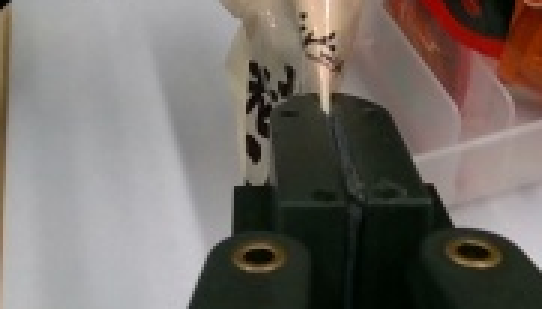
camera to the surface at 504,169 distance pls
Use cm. That's 28.6 cm.
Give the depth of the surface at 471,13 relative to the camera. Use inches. 9.7 in or so.
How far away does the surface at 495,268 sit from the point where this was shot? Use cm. Depth: 6.8 cm.
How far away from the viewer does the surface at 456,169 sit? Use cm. The surface at 456,169 sits about 27.3 cm away.
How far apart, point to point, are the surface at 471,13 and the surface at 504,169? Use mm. Approximately 76 mm.
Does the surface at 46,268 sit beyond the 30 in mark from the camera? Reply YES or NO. NO
